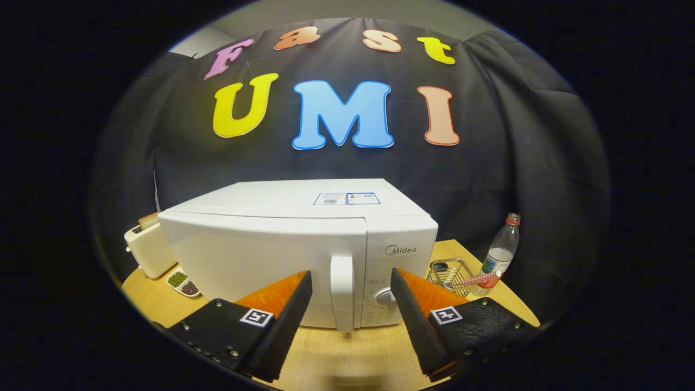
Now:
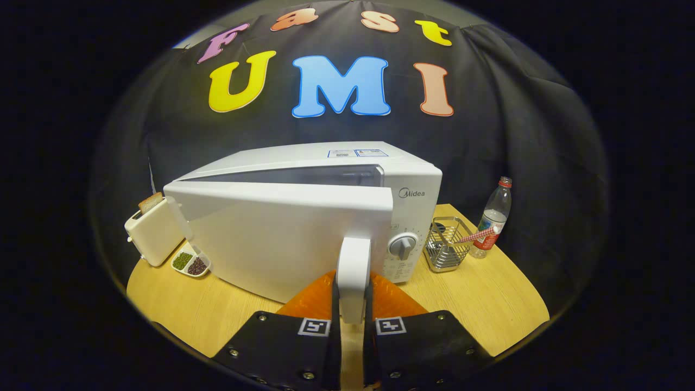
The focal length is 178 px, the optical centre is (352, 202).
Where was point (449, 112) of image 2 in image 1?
[455, 140]
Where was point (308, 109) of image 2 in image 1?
[308, 140]
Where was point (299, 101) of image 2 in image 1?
[300, 132]
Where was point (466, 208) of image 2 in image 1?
[471, 242]
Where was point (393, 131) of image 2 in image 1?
[396, 164]
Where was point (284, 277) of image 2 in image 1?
hidden
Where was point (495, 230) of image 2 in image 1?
[499, 273]
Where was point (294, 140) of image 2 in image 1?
[295, 172]
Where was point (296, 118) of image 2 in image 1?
[297, 149]
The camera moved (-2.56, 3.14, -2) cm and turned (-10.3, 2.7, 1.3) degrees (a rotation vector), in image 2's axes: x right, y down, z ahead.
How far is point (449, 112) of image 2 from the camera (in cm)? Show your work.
Match in image 1: (455, 140)
Lens distortion: too large to triangulate
Depth by eye: about 54.3 cm
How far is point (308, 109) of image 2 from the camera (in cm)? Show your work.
Match in image 1: (308, 140)
Lens distortion: too large to triangulate
Depth by eye: about 51.4 cm
